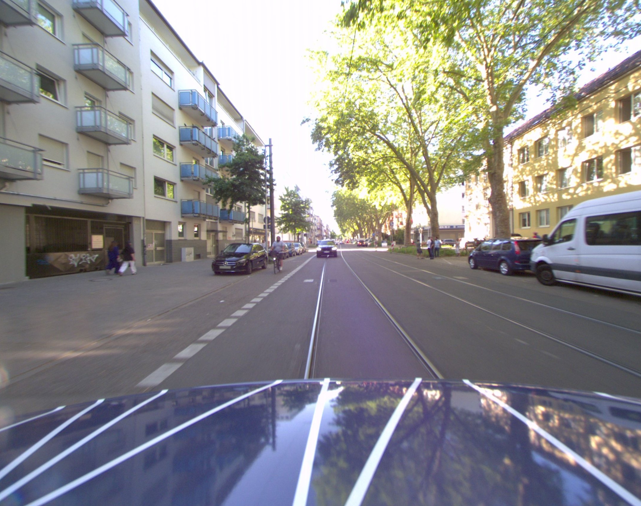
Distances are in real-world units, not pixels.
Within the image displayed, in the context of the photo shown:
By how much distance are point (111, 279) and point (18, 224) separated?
3608mm

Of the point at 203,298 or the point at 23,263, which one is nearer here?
the point at 203,298

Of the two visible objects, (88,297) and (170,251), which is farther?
(170,251)

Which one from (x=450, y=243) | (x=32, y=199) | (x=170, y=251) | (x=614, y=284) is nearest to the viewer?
(x=614, y=284)

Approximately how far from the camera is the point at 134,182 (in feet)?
51.9

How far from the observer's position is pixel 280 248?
1429 centimetres

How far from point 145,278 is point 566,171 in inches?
1303

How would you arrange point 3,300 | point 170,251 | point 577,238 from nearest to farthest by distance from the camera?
point 577,238 < point 3,300 < point 170,251

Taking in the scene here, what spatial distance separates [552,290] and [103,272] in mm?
17494

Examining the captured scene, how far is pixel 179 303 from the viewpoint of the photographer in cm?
781

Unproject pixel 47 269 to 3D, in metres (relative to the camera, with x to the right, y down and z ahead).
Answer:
(-11.42, 0.65, 11.66)

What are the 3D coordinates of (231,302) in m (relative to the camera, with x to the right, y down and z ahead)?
(-2.53, 1.41, 7.89)

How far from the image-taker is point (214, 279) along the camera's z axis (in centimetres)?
1245

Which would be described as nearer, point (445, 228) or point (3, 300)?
point (3, 300)

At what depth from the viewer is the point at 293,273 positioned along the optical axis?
14252 mm

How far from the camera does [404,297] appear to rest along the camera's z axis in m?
7.95

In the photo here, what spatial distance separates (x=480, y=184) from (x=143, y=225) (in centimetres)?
4092

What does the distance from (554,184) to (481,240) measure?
11.4 m

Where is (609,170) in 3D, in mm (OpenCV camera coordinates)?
(21303, -6064, 19158)

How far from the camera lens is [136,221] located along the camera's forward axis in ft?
53.0

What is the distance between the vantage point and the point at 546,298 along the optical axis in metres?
7.64

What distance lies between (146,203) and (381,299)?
16.2 meters

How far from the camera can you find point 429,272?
46.0ft
